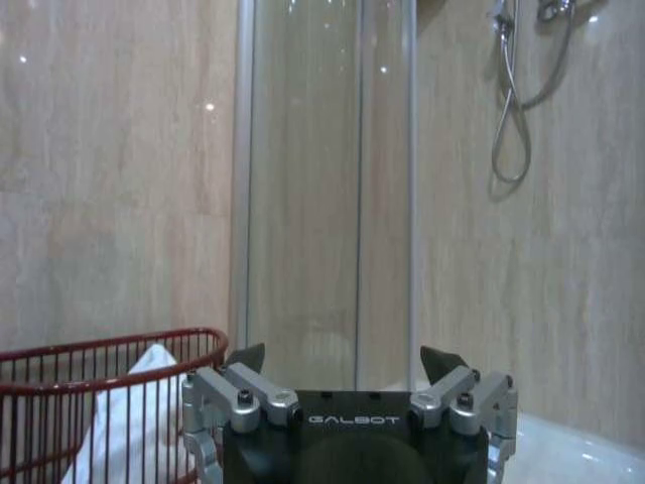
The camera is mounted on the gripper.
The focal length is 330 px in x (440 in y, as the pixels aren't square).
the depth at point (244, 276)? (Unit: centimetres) 60.2 cm.
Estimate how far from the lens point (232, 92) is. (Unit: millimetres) 616 mm.
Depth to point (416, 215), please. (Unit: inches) 30.2 in.
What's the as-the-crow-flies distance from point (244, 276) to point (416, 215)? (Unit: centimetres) 41.0 cm.
